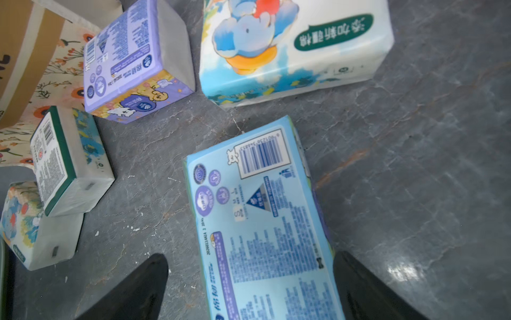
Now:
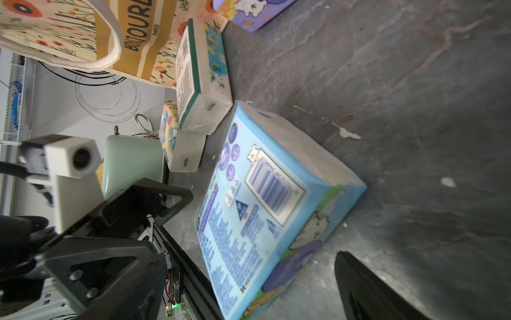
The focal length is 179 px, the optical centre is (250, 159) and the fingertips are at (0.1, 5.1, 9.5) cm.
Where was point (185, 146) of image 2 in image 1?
[53, 231]
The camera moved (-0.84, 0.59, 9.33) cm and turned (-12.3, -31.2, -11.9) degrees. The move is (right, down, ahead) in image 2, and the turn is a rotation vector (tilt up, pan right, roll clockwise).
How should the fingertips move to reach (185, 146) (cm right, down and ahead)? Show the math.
Match in image 1: (53, 231)
Lens distortion: small
With the camera's turn undone = (53, 231) rotated by (12.3, 31.2, 11.9) degrees = (196, 154)
Disparity in x = 196 − 185 = 11 px
Pixels from centre = 196 − 250 = -54 px
Depth = (focal length × move right − pixels from centre × move ahead) / disparity = (179 × (-0.84) − (-54) × 9.33) / 11 = (-150.36 − (-503.82)) / 11 = 353.46 / 11 = 32.1 cm
Right of the camera = (x − centre x) × depth / focal length = (185 − 250) × 32.1 / 179 = -11.7 cm
Down from the camera = (y − centre y) × depth / focal length = (146 − 159) × 32.1 / 179 = -2.3 cm
From the fingertips = (right, down, depth) − fingertips = (-11.7, -2.3, 32.1) − (0.1, 5.1, 9.5) = (-11.8, -7.4, 22.6) cm
Between the fingers? no
